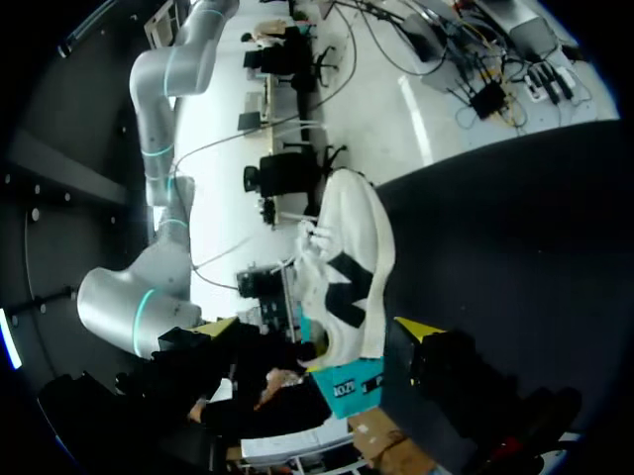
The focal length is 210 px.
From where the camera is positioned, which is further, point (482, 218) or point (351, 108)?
point (351, 108)

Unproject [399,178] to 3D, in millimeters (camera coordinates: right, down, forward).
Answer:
(168, -136, 399)

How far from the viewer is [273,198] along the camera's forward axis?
8.535 ft

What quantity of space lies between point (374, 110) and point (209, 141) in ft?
8.738

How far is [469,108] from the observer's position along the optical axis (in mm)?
680

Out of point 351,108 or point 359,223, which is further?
point 351,108

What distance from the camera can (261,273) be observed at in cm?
270.0

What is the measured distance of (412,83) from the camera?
102.2 centimetres

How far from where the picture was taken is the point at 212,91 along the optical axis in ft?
8.939

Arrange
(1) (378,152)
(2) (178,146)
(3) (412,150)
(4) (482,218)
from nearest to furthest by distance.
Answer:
(4) (482,218)
(3) (412,150)
(1) (378,152)
(2) (178,146)

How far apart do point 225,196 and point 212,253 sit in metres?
0.894

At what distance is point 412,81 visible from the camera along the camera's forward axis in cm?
101.1

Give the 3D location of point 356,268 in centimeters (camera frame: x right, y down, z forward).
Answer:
(4.4, 3.0, 24.5)

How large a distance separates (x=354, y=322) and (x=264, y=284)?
2.622 metres

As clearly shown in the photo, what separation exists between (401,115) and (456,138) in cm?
53.1

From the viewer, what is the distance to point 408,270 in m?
0.407

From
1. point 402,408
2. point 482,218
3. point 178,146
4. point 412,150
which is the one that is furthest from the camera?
point 178,146

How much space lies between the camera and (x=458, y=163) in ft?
0.838

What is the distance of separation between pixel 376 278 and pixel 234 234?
303.2cm

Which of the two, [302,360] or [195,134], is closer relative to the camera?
[302,360]

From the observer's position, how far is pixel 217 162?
9.363ft

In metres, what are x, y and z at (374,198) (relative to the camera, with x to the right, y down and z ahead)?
(0.070, -0.056, 0.250)

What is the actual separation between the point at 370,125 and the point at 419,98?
25.56 inches
